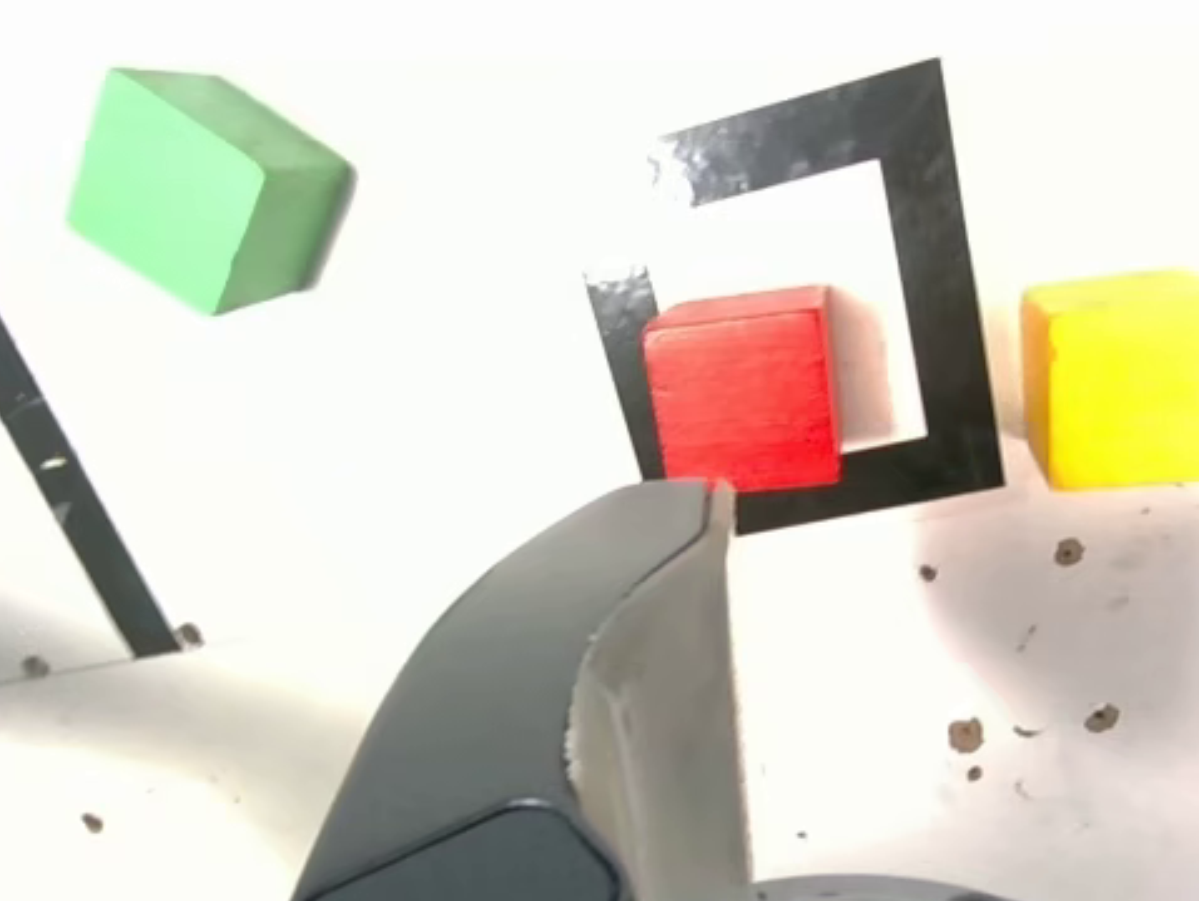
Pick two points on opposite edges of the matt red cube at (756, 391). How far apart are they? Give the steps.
Actual size ≈ 4.0 cm
Endpoints: (653, 400), (830, 385)
Size in the image = √((830 − 653)² + (400 − 385)²) = 178 px
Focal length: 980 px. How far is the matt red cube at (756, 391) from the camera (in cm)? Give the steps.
Depth = focal length × actual size ÷ size in the image = 980 × 4.0 ÷ 178 = 22.0 cm
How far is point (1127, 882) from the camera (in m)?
0.314
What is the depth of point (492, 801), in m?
0.075
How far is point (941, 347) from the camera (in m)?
0.251
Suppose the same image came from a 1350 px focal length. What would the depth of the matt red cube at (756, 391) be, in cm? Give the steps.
Depth = focal length × actual size ÷ size in the image = 1350 × 4.0 ÷ 178 = 30.3 cm
